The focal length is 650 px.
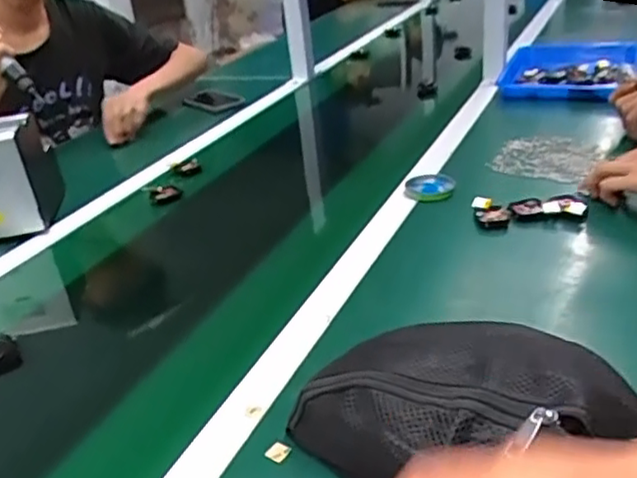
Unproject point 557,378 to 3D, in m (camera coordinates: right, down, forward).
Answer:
(0.155, 0.091, 0.421)

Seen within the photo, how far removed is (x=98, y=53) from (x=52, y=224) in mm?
603

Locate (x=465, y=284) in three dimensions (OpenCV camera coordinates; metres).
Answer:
(0.163, 0.051, 0.721)

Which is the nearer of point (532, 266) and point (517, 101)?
point (532, 266)

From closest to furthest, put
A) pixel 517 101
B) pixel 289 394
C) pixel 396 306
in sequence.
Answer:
1. pixel 289 394
2. pixel 396 306
3. pixel 517 101

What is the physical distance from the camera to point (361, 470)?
1.491 ft

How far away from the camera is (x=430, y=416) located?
426 mm

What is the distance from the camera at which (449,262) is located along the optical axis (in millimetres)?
731

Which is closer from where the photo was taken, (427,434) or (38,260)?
(427,434)

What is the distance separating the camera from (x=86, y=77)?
1402 millimetres

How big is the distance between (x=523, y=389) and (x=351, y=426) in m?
0.119

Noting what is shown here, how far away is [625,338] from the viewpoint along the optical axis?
655mm

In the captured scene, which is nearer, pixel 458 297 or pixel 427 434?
pixel 427 434

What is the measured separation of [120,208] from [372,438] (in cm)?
69.5

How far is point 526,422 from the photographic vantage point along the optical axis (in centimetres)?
40.2

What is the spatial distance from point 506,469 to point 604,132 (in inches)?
36.35

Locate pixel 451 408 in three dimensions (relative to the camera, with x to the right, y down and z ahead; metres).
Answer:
(0.087, 0.110, 0.423)

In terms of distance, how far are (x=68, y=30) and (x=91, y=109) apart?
0.167m

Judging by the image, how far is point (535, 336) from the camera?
18.92 inches

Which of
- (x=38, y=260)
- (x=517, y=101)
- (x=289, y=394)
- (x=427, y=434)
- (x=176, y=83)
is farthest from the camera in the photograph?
(x=176, y=83)

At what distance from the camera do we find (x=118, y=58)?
141.9cm

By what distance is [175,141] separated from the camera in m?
1.728
